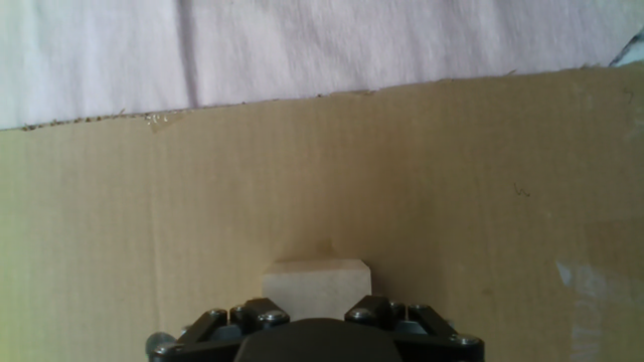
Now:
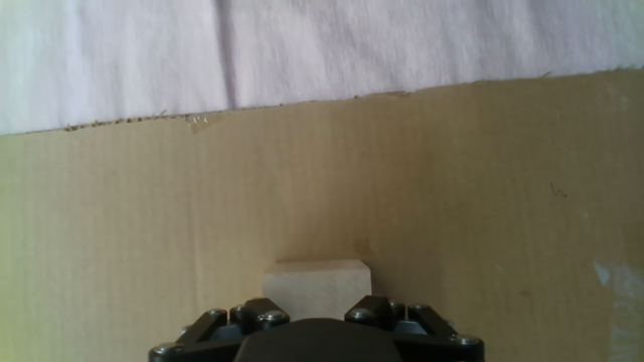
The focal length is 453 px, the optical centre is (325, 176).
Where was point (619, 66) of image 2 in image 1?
[585, 64]
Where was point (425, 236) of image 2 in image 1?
[388, 236]
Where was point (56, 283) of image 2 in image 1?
[15, 285]
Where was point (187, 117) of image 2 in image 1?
[147, 115]
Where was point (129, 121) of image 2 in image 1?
[88, 120]
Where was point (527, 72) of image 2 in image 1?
[493, 70]
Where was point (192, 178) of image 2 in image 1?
[153, 178]
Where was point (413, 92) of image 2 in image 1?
[377, 90]
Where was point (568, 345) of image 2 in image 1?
[529, 344]
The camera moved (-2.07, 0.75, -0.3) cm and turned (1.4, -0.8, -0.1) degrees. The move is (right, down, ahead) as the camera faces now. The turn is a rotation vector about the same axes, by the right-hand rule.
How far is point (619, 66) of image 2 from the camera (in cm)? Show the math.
Match in image 1: (585, 64)
Lens distortion: small
With the camera's turn undone = (585, 64) rotated by (-1.4, 0.8, 0.1) degrees = (592, 75)
Parallax in x = 592 - 619 = -27 px
Pixels from centre = 592 - 325 = 267 px
Depth = (focal length * move right - pixels from centre * move ahead) / parallax = (453 * (-2.07) - 267 * (-0.3)) / (-27) = (-937.71 - (-80.1)) / (-27) = -857.61 / (-27) = 31.8 cm
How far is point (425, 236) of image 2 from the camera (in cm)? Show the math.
Match in image 1: (388, 236)
Lens distortion: small
With the camera's turn undone = (388, 236) rotated by (-1.4, 0.8, 0.1) degrees = (395, 248)
Parallax in x = 395 - 425 = -30 px
Pixels from centre = 395 - 325 = 70 px
Depth = (focal length * move right - pixels from centre * move ahead) / parallax = (453 * (-2.07) - 70 * (-0.3)) / (-30) = (-937.71 - (-21)) / (-30) = -916.71 / (-30) = 30.6 cm
